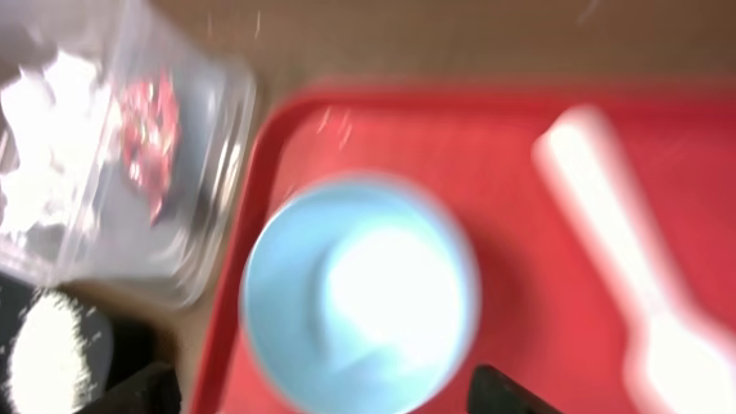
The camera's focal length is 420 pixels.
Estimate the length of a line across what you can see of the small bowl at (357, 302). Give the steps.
Actual span ≈ 12.0 cm
Edge pixels: (242, 317), (475, 288)
Apparent span = √((475 - 242)² + (317 - 288)²) = 235 px
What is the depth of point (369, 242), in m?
0.244
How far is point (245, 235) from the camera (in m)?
0.281
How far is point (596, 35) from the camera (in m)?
0.218
